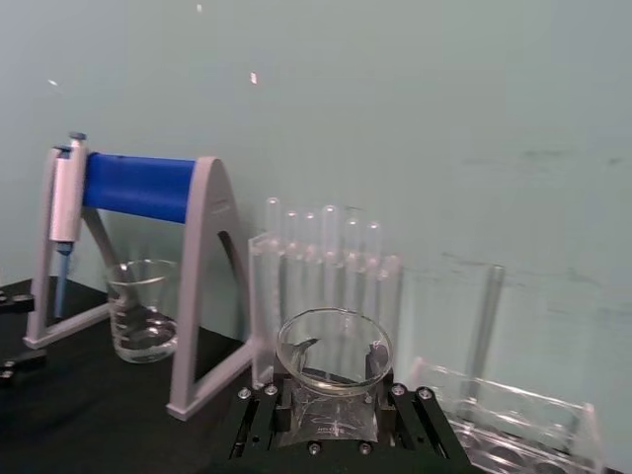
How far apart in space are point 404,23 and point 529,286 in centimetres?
26.9

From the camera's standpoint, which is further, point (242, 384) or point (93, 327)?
point (93, 327)

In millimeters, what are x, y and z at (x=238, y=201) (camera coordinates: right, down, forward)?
(-98, -46, 509)

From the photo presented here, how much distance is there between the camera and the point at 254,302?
0.434 meters

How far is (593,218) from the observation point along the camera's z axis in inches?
12.55

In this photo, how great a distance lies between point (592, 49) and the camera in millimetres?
293

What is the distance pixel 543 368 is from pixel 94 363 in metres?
0.528

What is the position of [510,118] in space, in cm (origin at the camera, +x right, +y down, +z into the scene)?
(16.9, -10.2, 33.2)

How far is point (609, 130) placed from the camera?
0.300 m

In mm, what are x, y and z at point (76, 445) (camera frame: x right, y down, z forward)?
(-232, 204, 377)

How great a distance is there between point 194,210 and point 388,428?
0.315 m

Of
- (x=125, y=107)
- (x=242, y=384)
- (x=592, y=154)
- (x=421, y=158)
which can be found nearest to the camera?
(x=592, y=154)

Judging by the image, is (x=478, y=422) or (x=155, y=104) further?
(x=155, y=104)

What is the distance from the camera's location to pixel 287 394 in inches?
5.50

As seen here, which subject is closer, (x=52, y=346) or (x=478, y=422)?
(x=478, y=422)

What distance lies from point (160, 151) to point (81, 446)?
14.81 inches

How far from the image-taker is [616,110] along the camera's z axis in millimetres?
295

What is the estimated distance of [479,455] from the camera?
36.1 cm

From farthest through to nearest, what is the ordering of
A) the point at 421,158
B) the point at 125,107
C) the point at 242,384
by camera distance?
the point at 125,107 → the point at 242,384 → the point at 421,158

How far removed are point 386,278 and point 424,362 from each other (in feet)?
0.422

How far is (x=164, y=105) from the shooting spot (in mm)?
532

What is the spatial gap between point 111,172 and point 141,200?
68mm

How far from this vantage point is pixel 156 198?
17.05 inches
